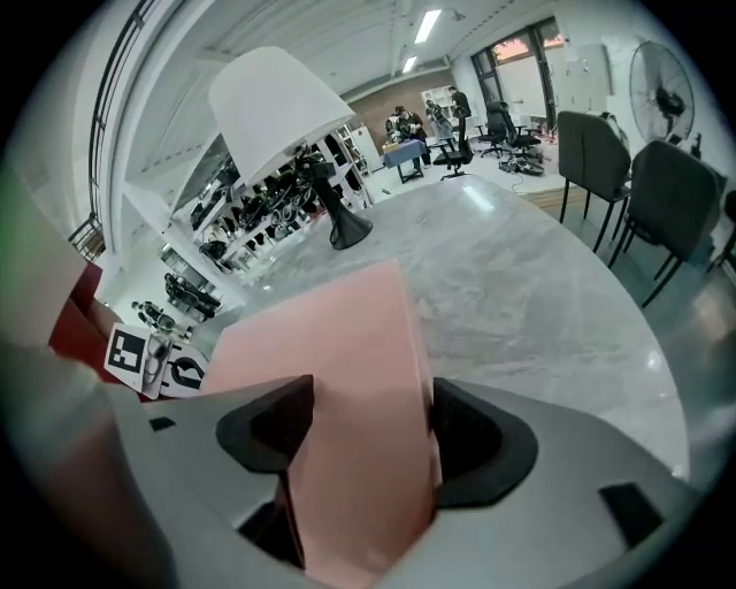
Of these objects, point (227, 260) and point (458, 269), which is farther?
point (227, 260)

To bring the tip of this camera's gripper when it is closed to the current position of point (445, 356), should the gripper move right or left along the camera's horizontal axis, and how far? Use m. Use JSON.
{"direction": "right", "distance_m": 0.075}

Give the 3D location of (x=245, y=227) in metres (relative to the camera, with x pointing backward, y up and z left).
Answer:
(-1.435, 0.644, 1.229)

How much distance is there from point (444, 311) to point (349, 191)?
1.270 metres

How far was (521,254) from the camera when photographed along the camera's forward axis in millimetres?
166

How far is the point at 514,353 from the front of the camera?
117 millimetres

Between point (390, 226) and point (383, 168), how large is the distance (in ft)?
20.168

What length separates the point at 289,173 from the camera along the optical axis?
1.275 meters

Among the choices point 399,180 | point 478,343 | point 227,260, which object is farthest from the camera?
point 399,180

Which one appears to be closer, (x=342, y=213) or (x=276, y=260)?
(x=342, y=213)

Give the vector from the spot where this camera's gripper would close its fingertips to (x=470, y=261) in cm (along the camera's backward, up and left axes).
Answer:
(-8.8, 9.1, -13.0)

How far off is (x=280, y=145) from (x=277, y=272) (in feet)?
1.124

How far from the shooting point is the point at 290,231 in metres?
2.338

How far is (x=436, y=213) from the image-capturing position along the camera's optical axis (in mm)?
289

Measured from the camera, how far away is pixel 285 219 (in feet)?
4.053

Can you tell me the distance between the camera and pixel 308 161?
24.2 centimetres

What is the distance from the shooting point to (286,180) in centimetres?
124.0

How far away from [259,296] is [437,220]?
0.458 metres

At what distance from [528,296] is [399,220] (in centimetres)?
25.8

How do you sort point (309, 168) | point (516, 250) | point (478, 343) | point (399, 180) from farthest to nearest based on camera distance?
point (399, 180)
point (309, 168)
point (516, 250)
point (478, 343)

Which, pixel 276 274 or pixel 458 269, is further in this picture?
pixel 276 274

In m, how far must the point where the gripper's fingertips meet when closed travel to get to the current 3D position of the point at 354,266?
0.212

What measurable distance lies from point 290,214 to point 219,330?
2.537 metres

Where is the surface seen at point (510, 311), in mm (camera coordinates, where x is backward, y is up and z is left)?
(-139, -18, -133)

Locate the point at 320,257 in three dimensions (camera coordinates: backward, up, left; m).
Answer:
(-0.379, 0.080, 0.113)

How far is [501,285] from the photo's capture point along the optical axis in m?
0.158
